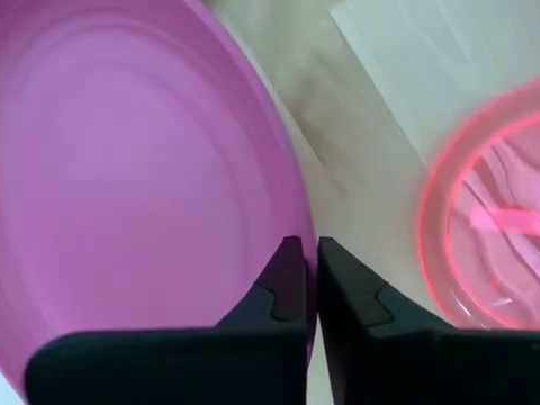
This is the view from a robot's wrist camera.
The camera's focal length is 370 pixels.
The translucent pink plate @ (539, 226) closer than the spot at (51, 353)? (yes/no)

No

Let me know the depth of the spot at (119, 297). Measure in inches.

6.1in

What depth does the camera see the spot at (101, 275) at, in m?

0.157m

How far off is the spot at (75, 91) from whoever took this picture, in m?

0.145m

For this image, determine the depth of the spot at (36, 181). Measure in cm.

16.3cm

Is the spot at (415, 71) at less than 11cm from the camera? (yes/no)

No

